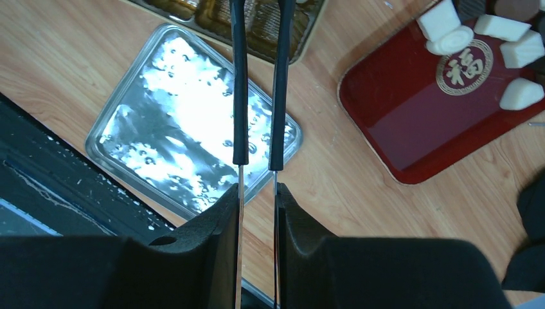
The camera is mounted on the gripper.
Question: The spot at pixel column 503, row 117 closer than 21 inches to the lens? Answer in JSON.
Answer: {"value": true}

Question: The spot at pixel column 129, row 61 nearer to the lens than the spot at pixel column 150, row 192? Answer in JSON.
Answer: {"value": true}

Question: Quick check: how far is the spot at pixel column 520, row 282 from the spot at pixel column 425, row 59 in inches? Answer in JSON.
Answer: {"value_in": 15.3}

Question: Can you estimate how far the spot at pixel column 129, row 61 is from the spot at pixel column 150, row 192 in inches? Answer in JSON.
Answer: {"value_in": 6.1}

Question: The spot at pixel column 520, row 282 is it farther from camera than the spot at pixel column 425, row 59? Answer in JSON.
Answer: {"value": true}

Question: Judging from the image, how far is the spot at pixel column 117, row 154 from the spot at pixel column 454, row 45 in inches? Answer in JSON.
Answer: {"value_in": 14.5}

